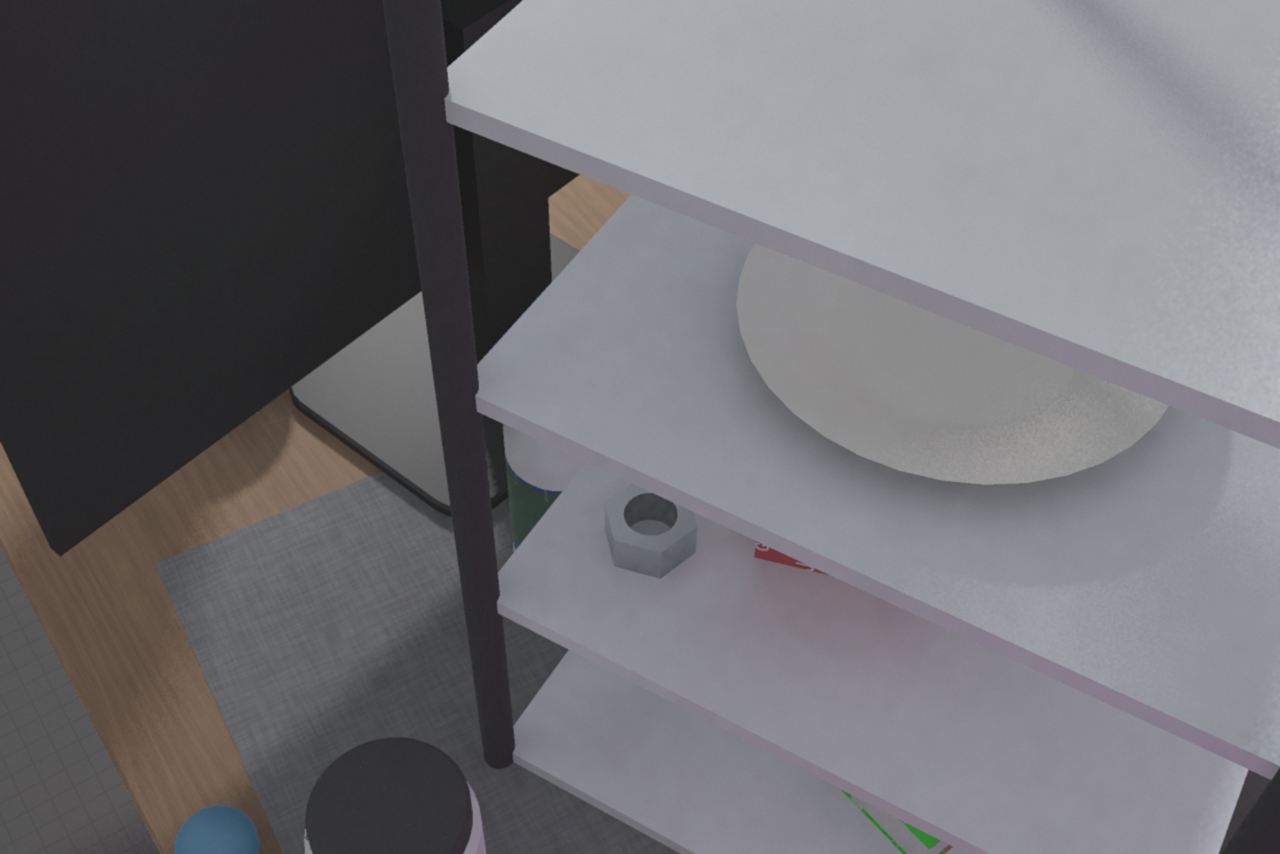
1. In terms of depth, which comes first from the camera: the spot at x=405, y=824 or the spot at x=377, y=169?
The spot at x=405, y=824
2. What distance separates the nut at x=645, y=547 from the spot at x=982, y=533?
184 millimetres
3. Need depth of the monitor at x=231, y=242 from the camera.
730 millimetres
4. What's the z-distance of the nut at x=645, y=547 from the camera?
678 millimetres
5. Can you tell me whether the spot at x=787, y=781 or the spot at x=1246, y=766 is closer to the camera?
The spot at x=1246, y=766
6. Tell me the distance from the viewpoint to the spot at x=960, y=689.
656 millimetres
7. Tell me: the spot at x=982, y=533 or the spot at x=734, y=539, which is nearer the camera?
The spot at x=982, y=533
